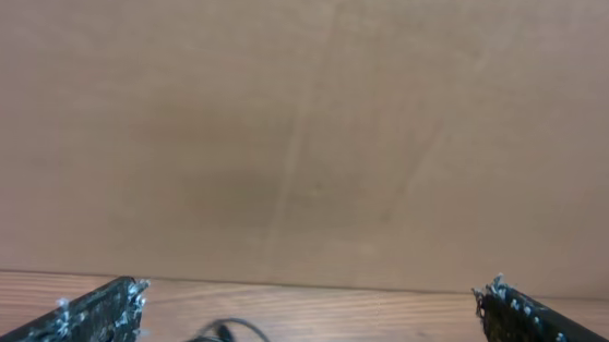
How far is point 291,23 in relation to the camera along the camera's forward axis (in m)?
0.271

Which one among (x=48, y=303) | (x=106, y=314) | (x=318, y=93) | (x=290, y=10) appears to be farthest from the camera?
(x=48, y=303)

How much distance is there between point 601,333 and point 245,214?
0.658 metres

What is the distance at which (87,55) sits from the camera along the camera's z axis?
28.7 centimetres

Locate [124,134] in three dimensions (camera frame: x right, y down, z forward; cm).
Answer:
(-17.2, -3.5, 34.6)

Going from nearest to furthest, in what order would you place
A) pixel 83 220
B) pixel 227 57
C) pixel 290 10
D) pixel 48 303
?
1. pixel 290 10
2. pixel 227 57
3. pixel 83 220
4. pixel 48 303

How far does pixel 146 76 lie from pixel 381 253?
0.375 meters

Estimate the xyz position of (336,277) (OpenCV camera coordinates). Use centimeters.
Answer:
(5.1, 16.6, 55.2)

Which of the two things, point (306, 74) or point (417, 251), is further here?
point (417, 251)

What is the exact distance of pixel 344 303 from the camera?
55.8 cm

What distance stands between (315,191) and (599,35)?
0.294 meters

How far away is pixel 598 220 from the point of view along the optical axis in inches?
18.21

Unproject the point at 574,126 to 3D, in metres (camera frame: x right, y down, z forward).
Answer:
(0.273, -0.045, 0.346)

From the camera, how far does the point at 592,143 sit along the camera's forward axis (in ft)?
1.189

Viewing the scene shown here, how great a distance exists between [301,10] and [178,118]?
5.94 inches

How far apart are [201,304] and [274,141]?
30.4 cm

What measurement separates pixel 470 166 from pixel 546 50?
0.450ft

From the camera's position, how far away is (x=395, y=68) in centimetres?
29.9

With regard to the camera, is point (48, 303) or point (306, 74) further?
point (48, 303)

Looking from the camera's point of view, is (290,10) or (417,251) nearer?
(290,10)

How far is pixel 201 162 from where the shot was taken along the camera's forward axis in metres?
0.373

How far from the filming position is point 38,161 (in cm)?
36.8

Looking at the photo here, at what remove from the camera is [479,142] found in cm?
36.0
